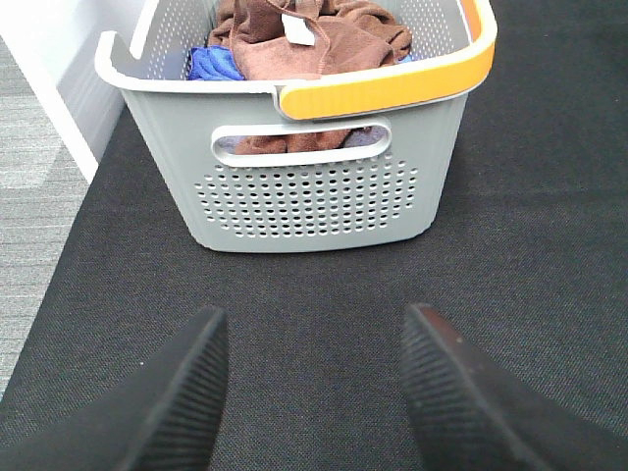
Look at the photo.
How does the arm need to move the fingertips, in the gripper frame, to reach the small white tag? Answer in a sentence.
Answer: The displacement from the fingertips to the small white tag in the end-effector frame is 0.6cm to the left, 7.2cm up and 39.8cm forward.
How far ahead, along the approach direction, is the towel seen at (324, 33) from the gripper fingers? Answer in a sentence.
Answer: Ignoring sideways offset, the towel is ahead of the fingertips along the gripper's pointing direction by 40.8cm.
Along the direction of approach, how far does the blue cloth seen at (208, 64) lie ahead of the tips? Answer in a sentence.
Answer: Depth-wise, along the approach, the blue cloth lies in front of the fingers by 42.2cm.
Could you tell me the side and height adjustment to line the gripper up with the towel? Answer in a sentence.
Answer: Centering the claw on the towel means moving it 1.8cm to the right and 6.8cm up.
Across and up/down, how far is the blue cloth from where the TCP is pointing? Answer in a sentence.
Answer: Getting the TCP in line with the blue cloth takes 10.1cm to the left and 3.9cm up.
